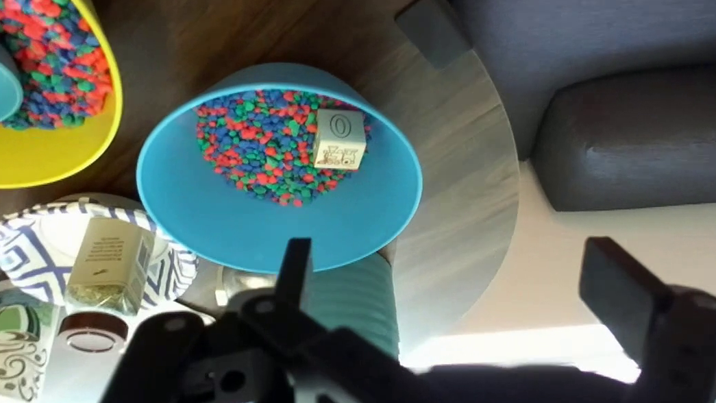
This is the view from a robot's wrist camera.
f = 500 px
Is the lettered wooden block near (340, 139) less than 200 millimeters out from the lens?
No
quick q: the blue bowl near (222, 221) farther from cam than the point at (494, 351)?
No
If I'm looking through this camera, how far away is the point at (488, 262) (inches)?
Approx. 20.3 inches
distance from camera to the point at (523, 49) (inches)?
Approx. 42.4 inches
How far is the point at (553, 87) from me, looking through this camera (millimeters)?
Approx. 1159 millimeters
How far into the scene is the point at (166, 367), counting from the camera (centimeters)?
Approx. 9.3 centimeters
